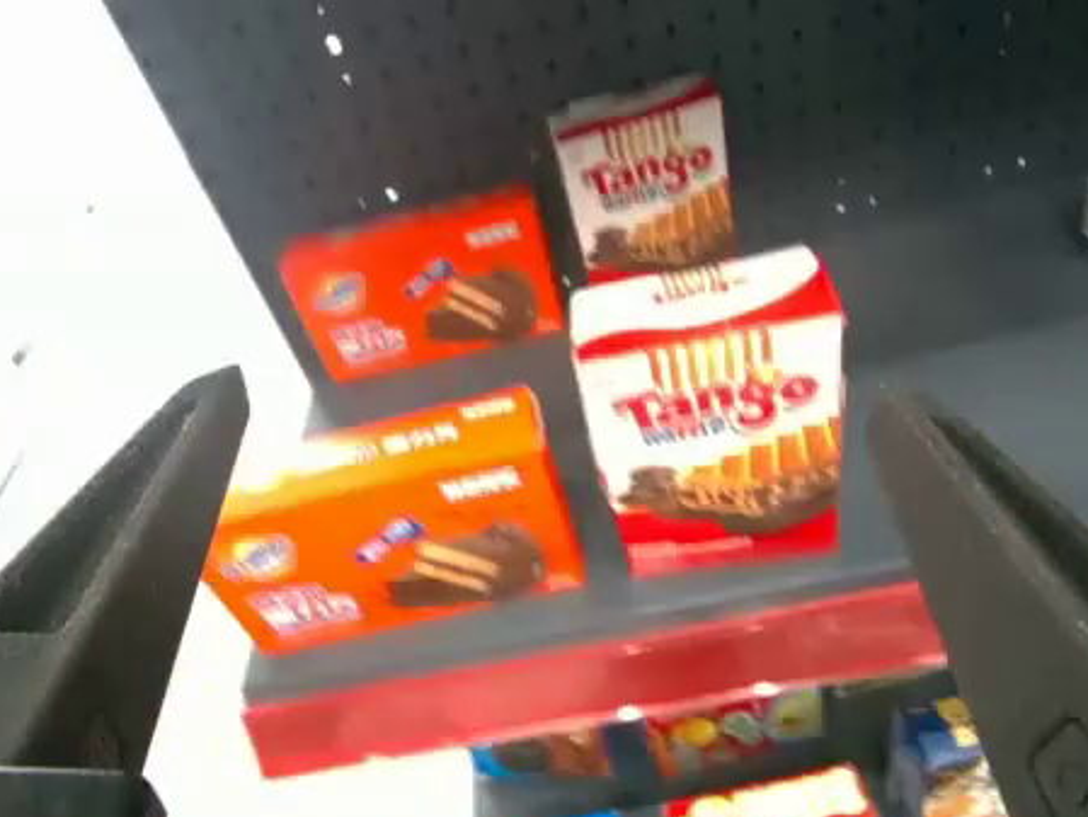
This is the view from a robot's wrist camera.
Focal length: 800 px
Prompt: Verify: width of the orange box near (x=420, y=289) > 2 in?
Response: yep

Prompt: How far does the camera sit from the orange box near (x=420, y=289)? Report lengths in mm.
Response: Roughly 509 mm.

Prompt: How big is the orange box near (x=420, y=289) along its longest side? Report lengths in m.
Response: I'd put the orange box near (x=420, y=289) at 0.162 m.

